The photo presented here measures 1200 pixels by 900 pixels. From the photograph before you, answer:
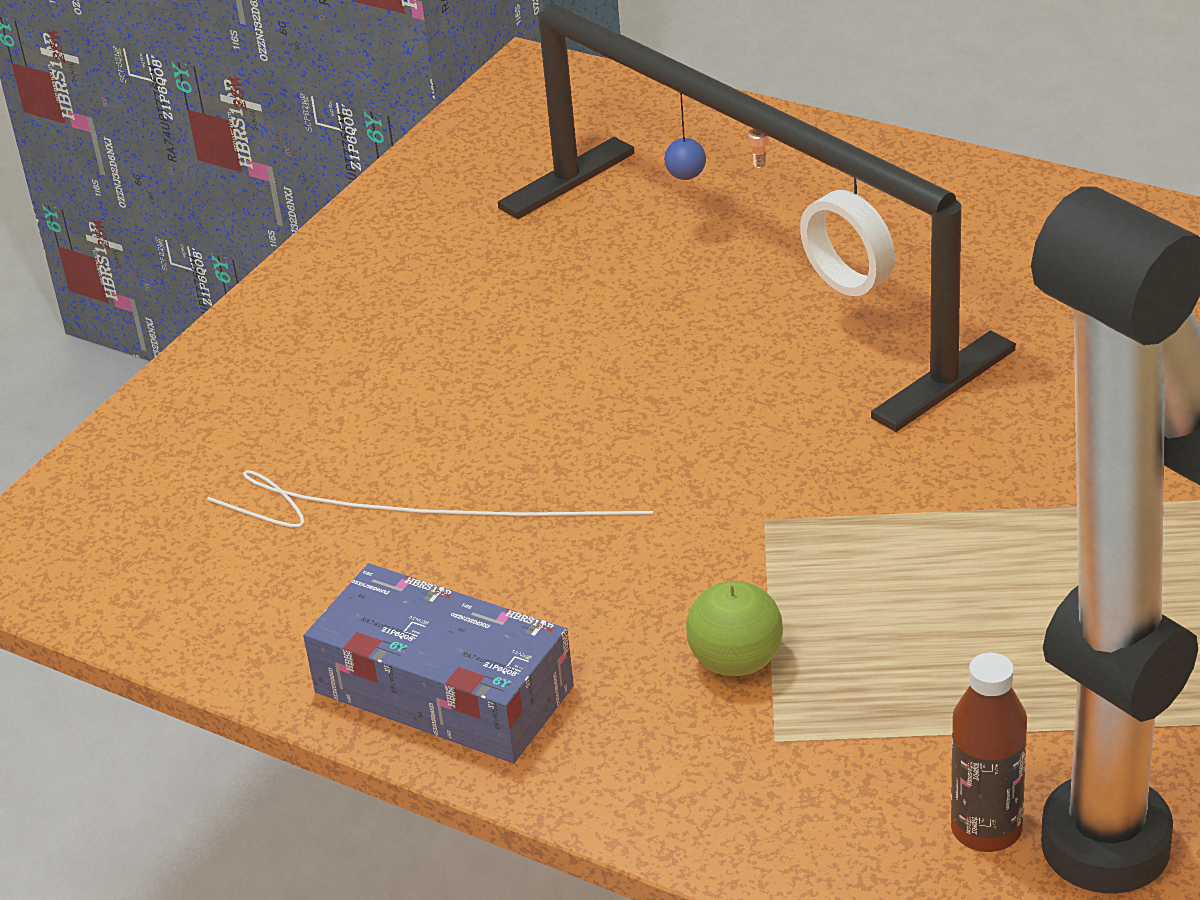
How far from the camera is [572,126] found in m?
2.529

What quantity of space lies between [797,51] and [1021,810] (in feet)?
8.947

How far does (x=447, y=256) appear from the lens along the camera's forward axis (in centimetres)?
249.0

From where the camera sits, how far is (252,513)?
2201 mm

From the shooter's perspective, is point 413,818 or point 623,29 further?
point 623,29

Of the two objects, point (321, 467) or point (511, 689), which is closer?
point (511, 689)

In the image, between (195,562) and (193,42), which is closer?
(195,562)

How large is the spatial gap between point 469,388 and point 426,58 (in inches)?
36.92

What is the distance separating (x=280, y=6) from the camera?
3229 millimetres

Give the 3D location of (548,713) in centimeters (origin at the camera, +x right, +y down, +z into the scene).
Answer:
(-4.0, 20.5, 197.9)

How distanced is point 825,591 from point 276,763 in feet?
4.121

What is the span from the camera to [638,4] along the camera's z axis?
4.562 meters

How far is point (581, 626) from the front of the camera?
2.063m

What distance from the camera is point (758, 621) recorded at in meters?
1.961

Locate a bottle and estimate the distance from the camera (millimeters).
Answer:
(988, 758), 1783 millimeters

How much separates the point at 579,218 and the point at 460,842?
0.870 m

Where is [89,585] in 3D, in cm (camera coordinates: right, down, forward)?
(-43.2, 11.5, 214.8)

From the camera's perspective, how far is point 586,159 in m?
2.586
